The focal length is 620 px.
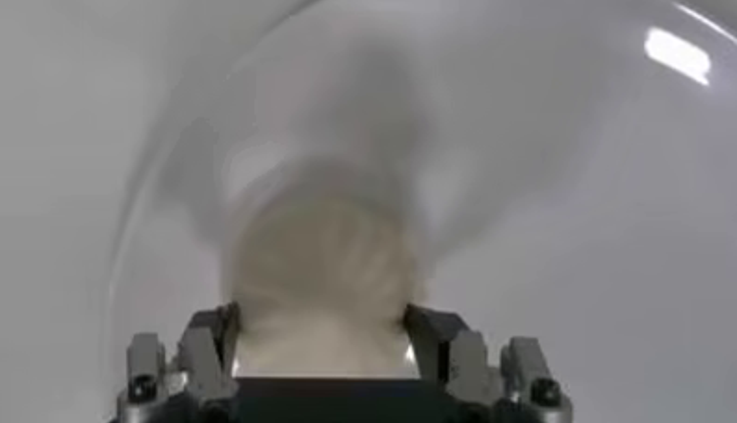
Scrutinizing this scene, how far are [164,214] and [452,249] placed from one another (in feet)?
0.400

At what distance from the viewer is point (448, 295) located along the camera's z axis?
0.894ft

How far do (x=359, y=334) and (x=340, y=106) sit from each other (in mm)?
94

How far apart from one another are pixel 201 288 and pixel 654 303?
0.637 ft

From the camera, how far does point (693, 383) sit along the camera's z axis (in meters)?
0.287

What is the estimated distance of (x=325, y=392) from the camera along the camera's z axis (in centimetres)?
16.3

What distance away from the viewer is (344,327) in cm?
25.2

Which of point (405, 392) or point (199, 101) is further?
point (199, 101)

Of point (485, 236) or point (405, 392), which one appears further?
point (485, 236)

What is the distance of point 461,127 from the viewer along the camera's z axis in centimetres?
26.7

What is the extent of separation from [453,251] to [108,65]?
0.169 meters

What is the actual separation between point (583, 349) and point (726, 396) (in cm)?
6.5

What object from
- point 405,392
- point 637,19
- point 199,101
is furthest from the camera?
point 637,19

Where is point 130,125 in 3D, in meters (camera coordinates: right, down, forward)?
(-0.102, -0.037, 0.254)

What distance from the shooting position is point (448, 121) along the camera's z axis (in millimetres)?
266

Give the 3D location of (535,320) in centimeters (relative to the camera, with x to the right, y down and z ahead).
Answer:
(7.1, 4.6, 27.8)

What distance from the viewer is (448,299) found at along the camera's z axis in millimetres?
273

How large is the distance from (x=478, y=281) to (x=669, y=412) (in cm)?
10.1

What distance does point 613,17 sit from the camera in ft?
0.862

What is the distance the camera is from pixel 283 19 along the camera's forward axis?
0.856 ft

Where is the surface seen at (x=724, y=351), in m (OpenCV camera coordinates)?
(0.152, 0.060, 0.287)

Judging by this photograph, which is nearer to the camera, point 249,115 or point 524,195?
point 249,115

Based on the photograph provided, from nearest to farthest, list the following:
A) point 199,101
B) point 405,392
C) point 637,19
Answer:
point 405,392
point 199,101
point 637,19
